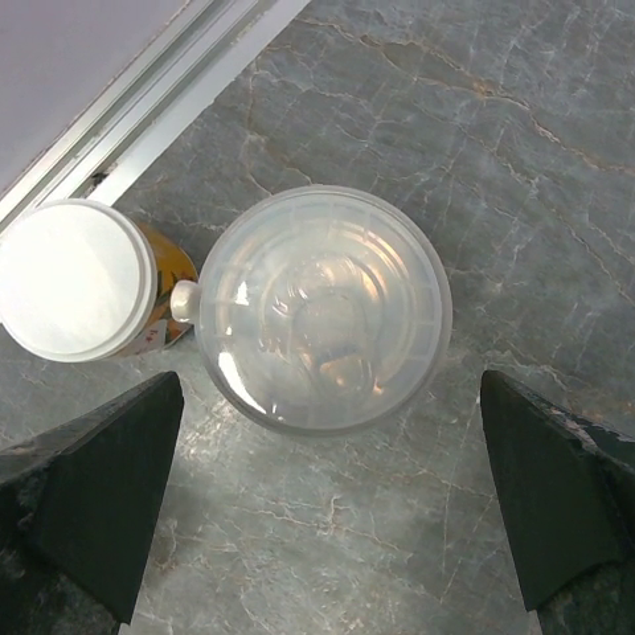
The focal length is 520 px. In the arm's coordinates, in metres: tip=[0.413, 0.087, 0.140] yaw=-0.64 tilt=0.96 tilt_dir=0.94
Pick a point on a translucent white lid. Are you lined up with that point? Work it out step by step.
Translucent white lid: at (323, 330)
Going straight down, the gripper lands at: (327, 383)
Offset right in the picture ≈ 0.000 m
Offset up in the picture ≈ 0.014 m
Picture right, in the arm's axes = (cos(yaw), sin(yaw)) = (cos(-0.64), sin(-0.64)) = (0.802, -0.597)
Picture up, in the arm's axes = (-sin(yaw), cos(yaw)) = (0.597, 0.802)
Move = offset right × picture right + offset up × picture up = 0.000 × (0.802, -0.597) + 0.014 × (0.597, 0.802) = (0.008, 0.011) m
Target = tip + move = (0.413, 0.087) + (0.008, 0.011) = (0.421, 0.098) m
Distance to move = √(0.008² + 0.011²) = 0.014 m
Lined up (within 0.02 m)? 0.014 < 0.02, so yes
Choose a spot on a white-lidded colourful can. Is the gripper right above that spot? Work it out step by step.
White-lidded colourful can: at (85, 277)
Going straight down, the gripper lands at: (327, 383)
Offset right in the picture ≈ -0.096 m
Offset up in the picture ≈ 0.039 m
Picture right, in the arm's axes = (cos(yaw), sin(yaw)) = (cos(-0.64), sin(-0.64)) = (0.802, -0.597)
Picture up, in the arm's axes = (-sin(yaw), cos(yaw)) = (0.597, 0.802)
Move = offset right × picture right + offset up × picture up = -0.096 × (0.802, -0.597) + 0.039 × (0.597, 0.802) = (-0.054, 0.089) m
Target = tip + move = (0.413, 0.087) + (-0.054, 0.089) = (0.359, 0.176) m
Distance to move = √((-0.054)² + 0.089²) = 0.104 m
Lined up (within 0.02 m)? 0.104 ≥ 0.02, so no
